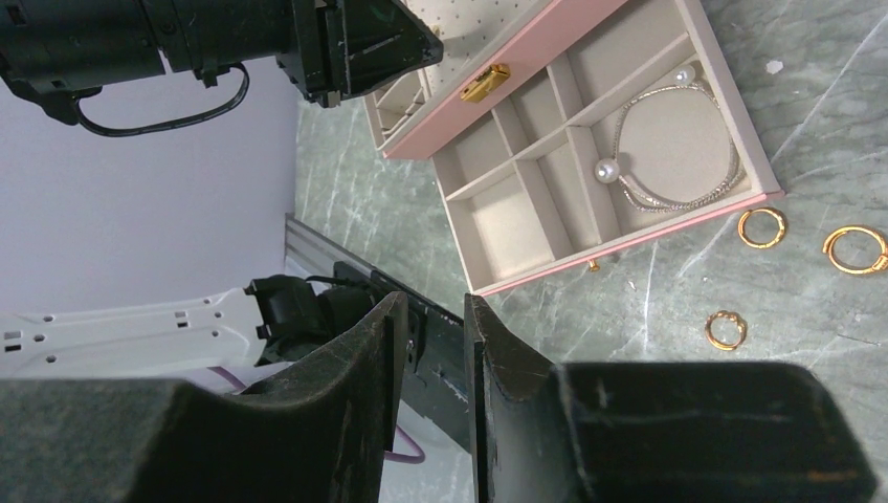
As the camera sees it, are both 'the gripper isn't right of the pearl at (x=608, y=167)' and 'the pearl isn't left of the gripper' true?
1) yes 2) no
1
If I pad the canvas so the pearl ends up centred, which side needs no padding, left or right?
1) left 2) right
1
